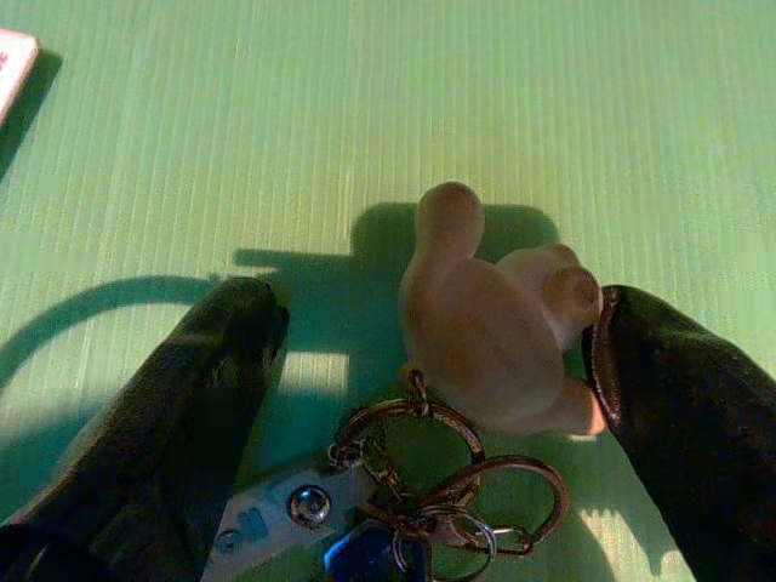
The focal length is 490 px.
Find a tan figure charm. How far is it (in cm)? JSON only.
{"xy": [491, 321], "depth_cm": 9.0}
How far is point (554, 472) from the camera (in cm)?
9.8
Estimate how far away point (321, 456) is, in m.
0.10
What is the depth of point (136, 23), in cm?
12.6
